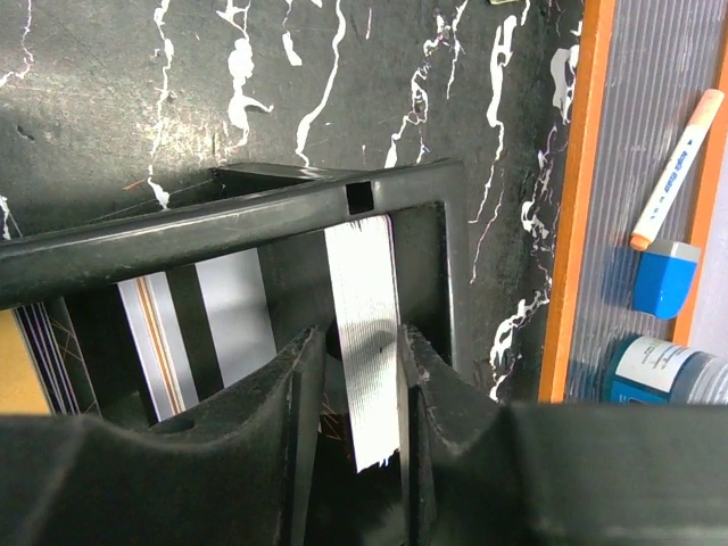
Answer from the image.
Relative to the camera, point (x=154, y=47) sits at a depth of 15 cm.
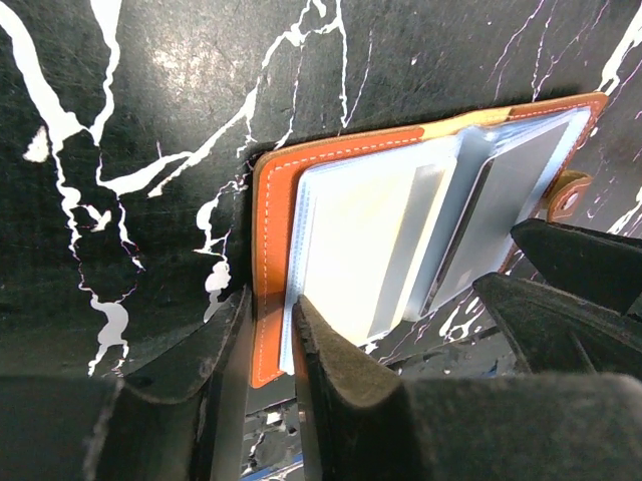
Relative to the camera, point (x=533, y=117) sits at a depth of 17 cm.
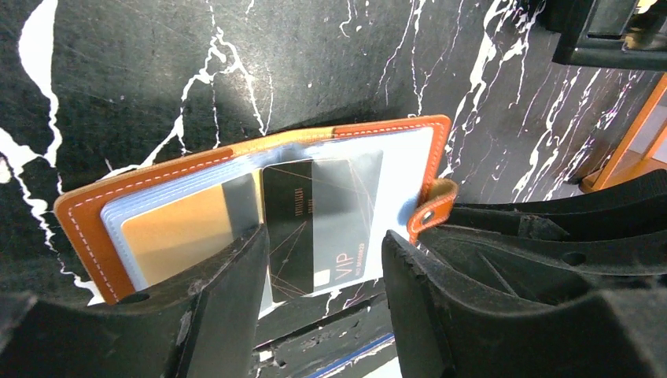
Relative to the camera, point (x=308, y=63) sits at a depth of 13 cm.
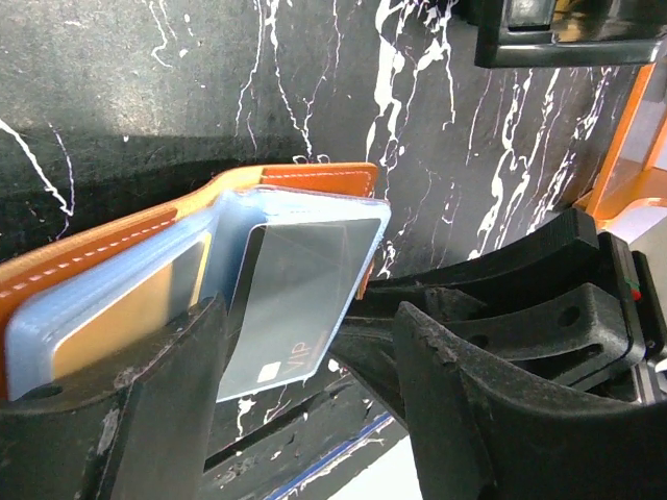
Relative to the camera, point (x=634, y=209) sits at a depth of 51 cm.
